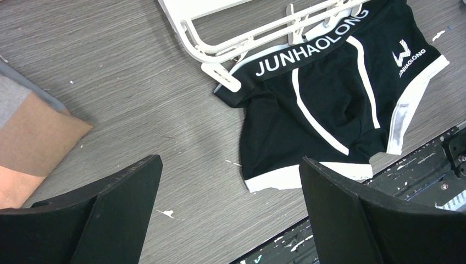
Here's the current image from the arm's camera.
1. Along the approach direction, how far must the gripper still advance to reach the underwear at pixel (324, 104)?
~16.0 cm
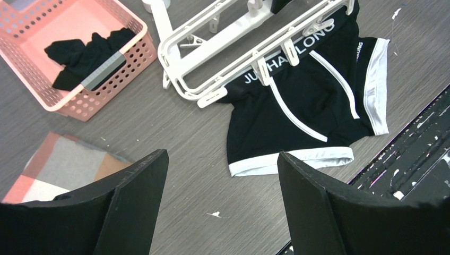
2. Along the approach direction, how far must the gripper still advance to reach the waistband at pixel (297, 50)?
~28.8 cm
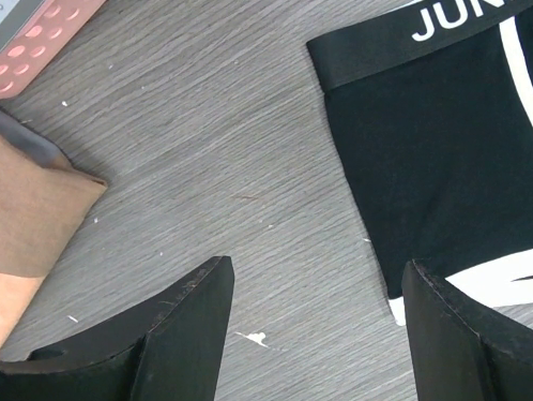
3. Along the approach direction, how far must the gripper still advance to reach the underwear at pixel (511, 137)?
~13.3 cm
